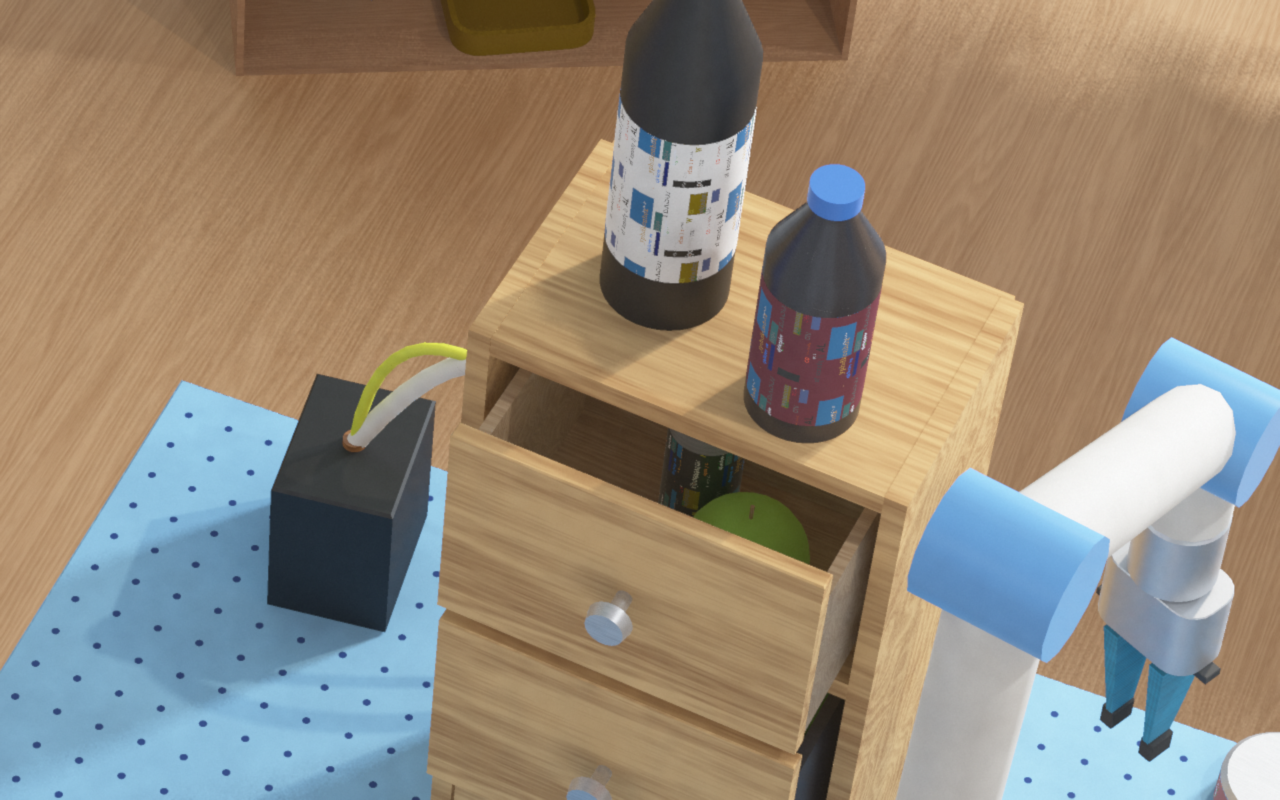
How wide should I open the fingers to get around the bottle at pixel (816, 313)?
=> 0.07 meters
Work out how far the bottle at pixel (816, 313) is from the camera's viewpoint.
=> 2.40 meters
